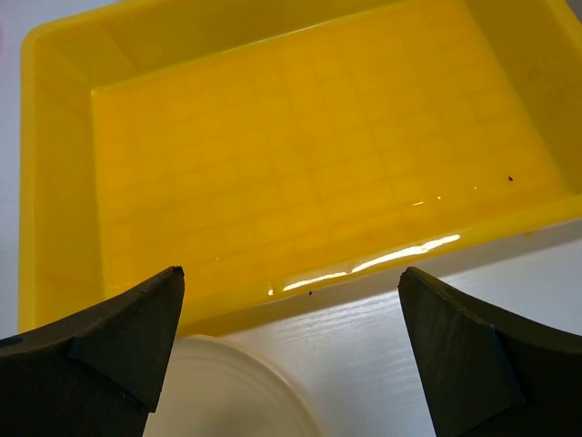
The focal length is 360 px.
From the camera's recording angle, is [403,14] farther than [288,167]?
Yes

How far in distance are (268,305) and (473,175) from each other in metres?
0.171

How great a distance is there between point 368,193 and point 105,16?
9.77 inches

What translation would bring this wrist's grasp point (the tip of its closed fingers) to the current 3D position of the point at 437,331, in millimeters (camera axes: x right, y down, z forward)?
(46, 12, -39)

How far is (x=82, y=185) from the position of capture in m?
0.271

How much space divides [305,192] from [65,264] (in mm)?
169

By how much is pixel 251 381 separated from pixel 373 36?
28.4 cm

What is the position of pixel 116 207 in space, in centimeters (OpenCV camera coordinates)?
(-13.8, -1.2, 27.1)

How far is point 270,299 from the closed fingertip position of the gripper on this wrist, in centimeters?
5.8

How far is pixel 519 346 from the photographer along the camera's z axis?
0.231 feet

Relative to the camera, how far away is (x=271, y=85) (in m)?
0.294

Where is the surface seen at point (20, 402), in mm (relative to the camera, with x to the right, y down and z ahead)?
(-47, 31, 60)

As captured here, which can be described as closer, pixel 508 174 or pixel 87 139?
pixel 508 174

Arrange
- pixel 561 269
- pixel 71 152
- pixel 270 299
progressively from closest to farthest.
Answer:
1. pixel 270 299
2. pixel 561 269
3. pixel 71 152

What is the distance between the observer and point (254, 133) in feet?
0.924

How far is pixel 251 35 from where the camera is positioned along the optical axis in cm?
30.5

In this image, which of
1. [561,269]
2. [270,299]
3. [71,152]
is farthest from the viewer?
[71,152]

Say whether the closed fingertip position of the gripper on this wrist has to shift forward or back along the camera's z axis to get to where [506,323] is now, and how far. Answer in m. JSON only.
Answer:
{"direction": "back", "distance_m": 0.063}

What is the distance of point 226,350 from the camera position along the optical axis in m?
0.234

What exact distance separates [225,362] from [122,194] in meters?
0.149

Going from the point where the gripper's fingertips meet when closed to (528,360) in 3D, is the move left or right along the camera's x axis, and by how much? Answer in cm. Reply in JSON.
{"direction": "right", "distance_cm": 4.7}

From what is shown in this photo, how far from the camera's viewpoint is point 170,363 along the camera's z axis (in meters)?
0.236

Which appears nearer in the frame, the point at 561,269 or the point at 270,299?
the point at 270,299

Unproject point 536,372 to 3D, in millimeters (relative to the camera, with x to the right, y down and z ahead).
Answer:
(44, 28, 65)

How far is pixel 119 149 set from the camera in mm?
286

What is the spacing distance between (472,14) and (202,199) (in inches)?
10.40

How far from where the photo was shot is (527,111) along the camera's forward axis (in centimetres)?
25.7
